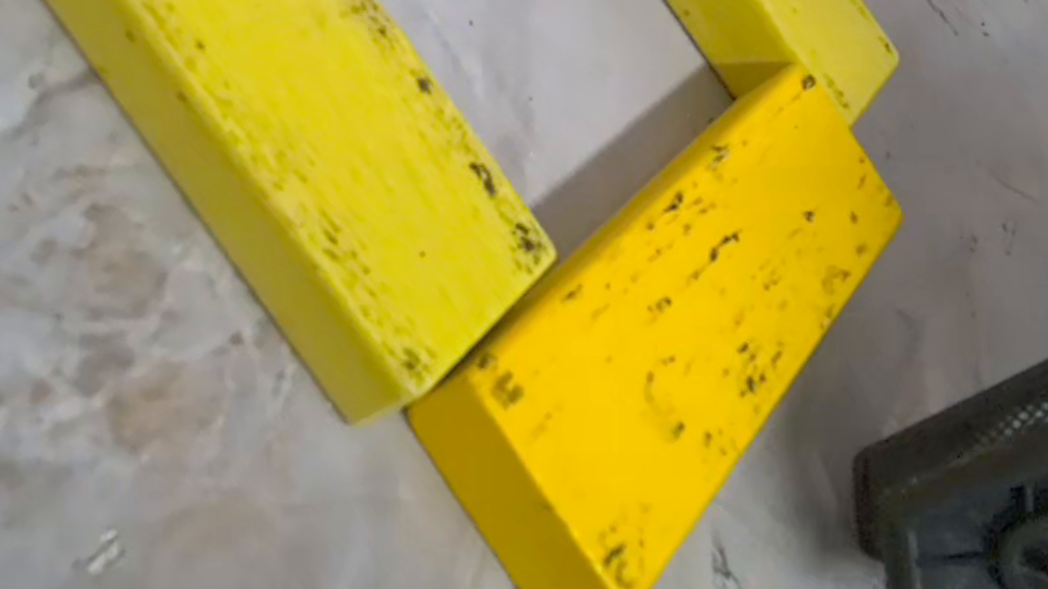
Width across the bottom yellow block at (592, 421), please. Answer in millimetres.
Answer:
31
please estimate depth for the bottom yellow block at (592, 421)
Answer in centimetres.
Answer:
11.2
